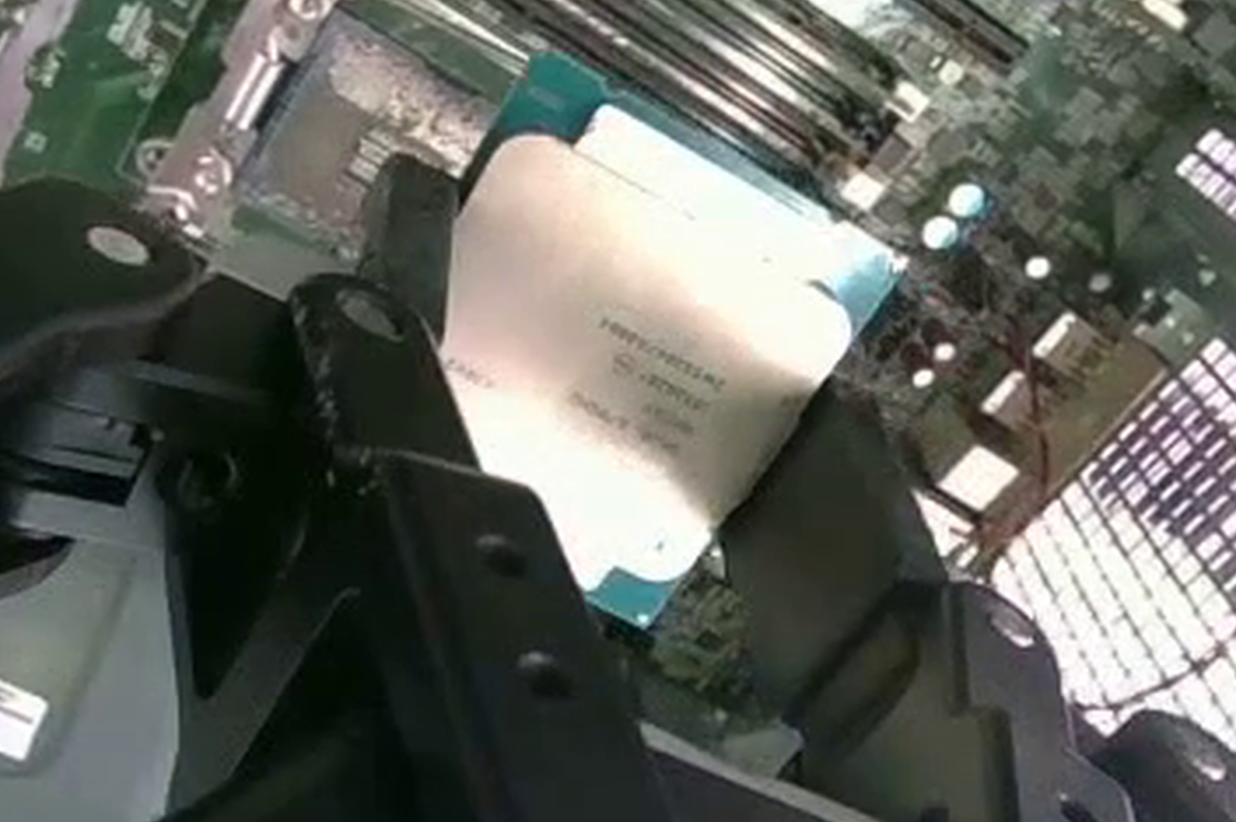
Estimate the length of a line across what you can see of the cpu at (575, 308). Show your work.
Real size ≈ 4.2 cm
Edges: (456, 224), (776, 450)
Apparent size = sqrt((776 - 456)^2 + (450 - 224)^2) = 392 px
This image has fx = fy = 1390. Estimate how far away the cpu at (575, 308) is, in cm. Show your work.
Distance from the camera = focal length * real size / apparent size = 1390 * 4.2 / 392 = 14.9 cm
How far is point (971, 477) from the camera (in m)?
0.327
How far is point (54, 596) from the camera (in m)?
0.290
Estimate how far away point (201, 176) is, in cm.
31.4
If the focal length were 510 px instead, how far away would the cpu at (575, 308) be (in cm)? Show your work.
Distance from the camera = focal length * real size / apparent size = 510 * 4.2 / 392 = 5.5 cm
